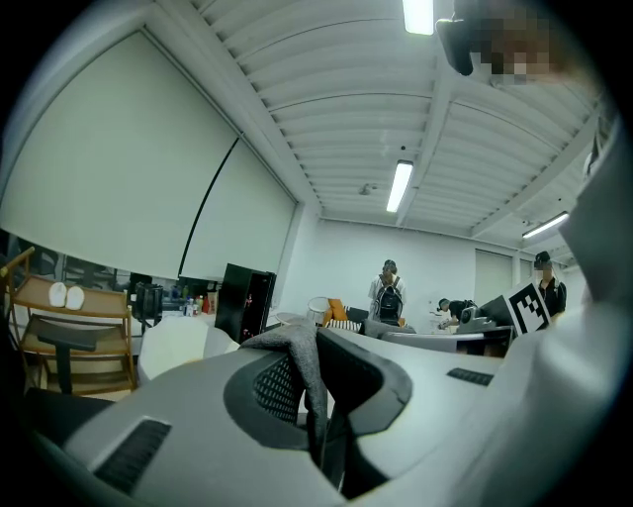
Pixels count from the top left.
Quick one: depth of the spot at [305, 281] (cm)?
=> About 360 cm from the camera.
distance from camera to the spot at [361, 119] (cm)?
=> That's 133 cm.
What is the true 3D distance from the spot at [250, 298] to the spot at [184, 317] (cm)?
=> They're about 72 cm apart.
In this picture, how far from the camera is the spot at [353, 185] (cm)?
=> The camera is 259 cm from the spot at [353, 185].
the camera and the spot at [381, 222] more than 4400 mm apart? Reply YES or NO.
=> NO
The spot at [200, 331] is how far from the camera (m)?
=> Depth: 1.06 m.
